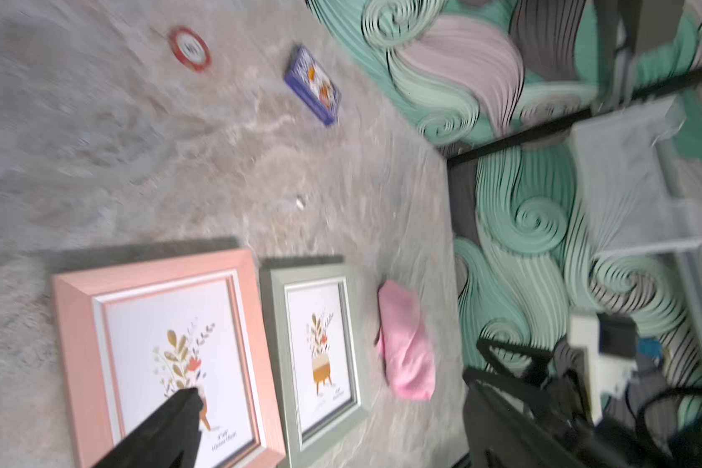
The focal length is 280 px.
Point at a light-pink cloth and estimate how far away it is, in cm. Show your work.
Position in the image: (402, 345)
Opposite edges: (377, 349), (426, 334)
Size in pixels = sqrt((426 - 377)^2 + (349 - 334)^2) = 51 px
Real size ≈ 8.5 cm
Distance = focal length * real size / size in pixels = 280 * 8.5 / 51 = 46.7 cm
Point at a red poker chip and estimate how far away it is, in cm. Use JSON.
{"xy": [191, 51], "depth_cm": 28.3}
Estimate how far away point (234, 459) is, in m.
0.247
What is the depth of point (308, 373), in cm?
32.8
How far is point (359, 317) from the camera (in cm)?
41.3
